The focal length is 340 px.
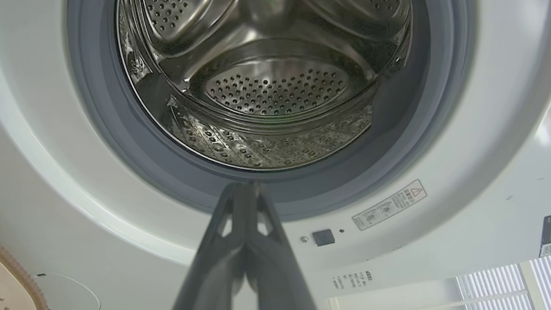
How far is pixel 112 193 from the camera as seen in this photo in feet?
1.26

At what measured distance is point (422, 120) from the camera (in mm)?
321

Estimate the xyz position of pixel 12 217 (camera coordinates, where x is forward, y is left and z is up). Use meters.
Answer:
(0.386, 0.318, -0.076)

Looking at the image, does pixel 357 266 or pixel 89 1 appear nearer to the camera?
pixel 89 1

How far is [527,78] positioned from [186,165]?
1.123 ft

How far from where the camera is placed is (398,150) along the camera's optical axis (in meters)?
0.34

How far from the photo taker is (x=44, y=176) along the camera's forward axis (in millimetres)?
350

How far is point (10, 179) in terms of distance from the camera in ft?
1.16

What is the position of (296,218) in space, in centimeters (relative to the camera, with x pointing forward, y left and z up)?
(38.6, -2.4, -7.2)

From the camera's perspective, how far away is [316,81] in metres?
0.80

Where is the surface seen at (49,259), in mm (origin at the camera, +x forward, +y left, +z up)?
(426, 300, -139)

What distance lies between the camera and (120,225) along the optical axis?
39.7cm

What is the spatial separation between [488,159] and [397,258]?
141 millimetres

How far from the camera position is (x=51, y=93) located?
32.2 centimetres

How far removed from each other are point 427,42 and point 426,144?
0.311 feet

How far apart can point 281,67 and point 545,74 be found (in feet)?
1.81

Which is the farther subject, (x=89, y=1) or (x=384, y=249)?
(x=384, y=249)

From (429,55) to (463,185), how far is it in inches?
5.46

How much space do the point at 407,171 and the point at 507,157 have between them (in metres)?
0.09

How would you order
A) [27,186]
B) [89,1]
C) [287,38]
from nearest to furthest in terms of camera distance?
1. [89,1]
2. [27,186]
3. [287,38]

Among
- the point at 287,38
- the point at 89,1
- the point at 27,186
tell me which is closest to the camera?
the point at 89,1

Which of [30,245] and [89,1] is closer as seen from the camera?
[89,1]

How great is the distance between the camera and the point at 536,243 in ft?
1.21
